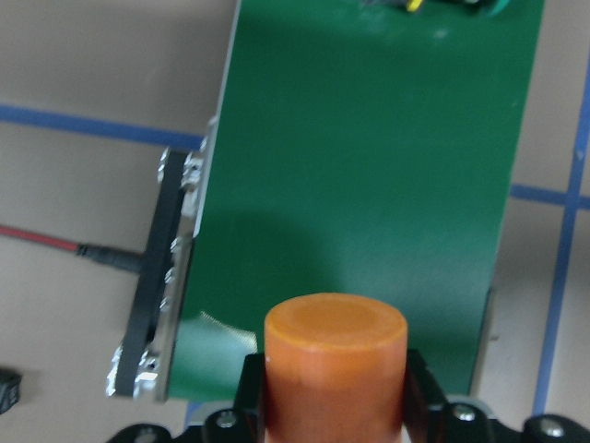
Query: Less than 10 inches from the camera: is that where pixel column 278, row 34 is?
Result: Yep
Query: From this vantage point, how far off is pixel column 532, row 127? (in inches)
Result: 11.5
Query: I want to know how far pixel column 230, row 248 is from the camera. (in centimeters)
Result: 20.2
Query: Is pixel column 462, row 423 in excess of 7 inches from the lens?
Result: Nope
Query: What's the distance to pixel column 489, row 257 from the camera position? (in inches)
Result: 8.4
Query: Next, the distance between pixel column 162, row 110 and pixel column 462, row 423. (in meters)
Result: 0.234
